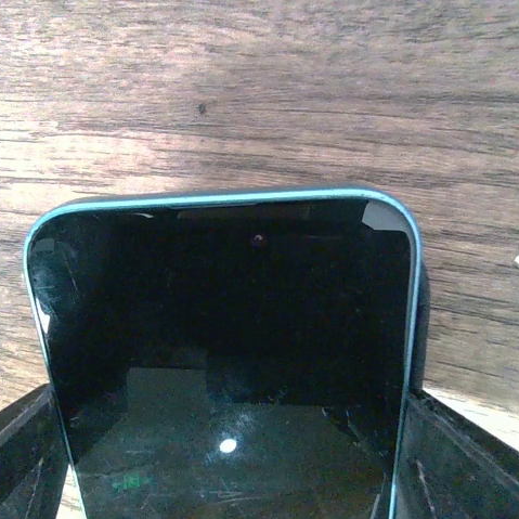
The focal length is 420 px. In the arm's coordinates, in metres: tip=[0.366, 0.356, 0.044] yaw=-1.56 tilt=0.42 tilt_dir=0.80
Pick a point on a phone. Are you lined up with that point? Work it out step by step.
Phone: pixel (228, 333)
Spot straight below the gripper: (231, 412)
Error right in the picture ≈ 0.004 m
Error up in the picture ≈ 0.024 m
Picture right, in the arm's axes = (cos(yaw), sin(yaw)) = (cos(-1.56), sin(-1.56)) = (0.011, -1.000)
Picture up, in the arm's axes = (-sin(yaw), cos(yaw)) = (1.000, 0.011)
Move = error right × picture right + error up × picture up = 0.004 × (0.011, -1.000) + 0.024 × (1.000, 0.011) = (0.024, -0.004) m
Goal = tip + move = (0.366, 0.356) + (0.024, -0.004) = (0.390, 0.352) m
Length of the move = √(0.024² + (-0.004)²) = 0.024 m
Lined up (within 0.02 m)? 0.024 ≥ 0.02, so no
